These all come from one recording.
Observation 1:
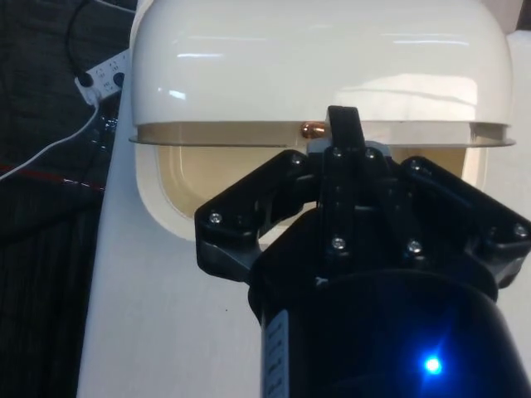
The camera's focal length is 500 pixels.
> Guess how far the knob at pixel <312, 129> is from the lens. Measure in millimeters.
369
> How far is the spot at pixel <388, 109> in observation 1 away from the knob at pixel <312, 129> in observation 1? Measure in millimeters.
57
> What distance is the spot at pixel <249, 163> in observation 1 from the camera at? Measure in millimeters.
636
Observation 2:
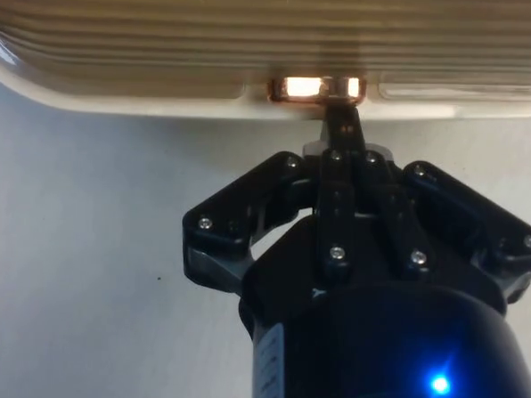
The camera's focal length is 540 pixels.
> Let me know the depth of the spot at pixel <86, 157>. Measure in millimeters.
400
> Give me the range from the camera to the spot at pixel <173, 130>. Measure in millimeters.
400
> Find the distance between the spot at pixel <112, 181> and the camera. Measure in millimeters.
404
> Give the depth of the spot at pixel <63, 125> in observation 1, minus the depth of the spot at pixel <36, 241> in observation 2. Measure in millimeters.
1023
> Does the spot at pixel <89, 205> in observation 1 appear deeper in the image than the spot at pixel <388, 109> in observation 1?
Yes
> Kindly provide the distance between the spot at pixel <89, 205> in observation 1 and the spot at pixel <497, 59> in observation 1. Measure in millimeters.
1083
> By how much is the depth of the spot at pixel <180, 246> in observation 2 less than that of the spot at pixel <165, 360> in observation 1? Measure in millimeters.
272
